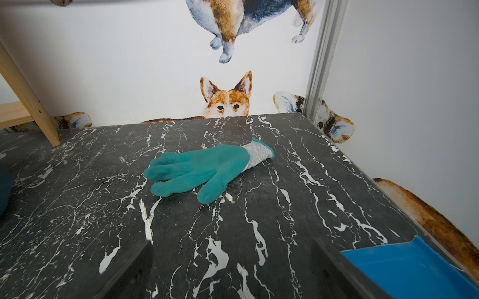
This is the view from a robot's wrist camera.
the teal glove at (205,171) L/R ... left
EE-frame delta to the bright blue scoop at (405,269) ... 18.4cm to the right, 9.7cm down and 4.6cm forward
